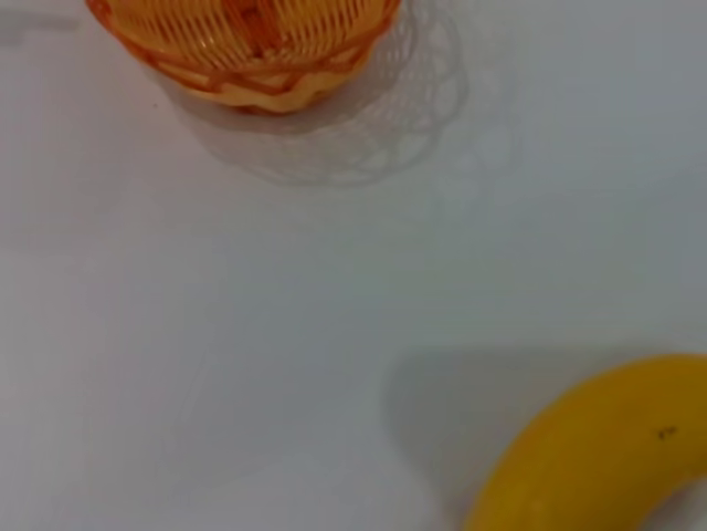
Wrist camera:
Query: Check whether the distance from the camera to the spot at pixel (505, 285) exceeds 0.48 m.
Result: No.
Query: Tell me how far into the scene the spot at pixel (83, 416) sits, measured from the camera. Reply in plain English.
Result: It's 0.205 m away.
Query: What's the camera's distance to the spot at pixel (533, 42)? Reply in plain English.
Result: 0.279 m from the camera.
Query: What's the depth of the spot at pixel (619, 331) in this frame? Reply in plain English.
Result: It's roughly 0.218 m from the lens.
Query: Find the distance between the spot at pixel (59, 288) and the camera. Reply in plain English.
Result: It's roughly 0.226 m from the lens.
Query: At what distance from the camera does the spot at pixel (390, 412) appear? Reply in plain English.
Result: Its depth is about 0.205 m.
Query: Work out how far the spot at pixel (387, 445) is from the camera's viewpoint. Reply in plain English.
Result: Its depth is about 0.200 m.
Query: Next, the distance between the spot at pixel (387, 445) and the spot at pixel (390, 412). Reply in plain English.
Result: About 0.010 m, straight-line.
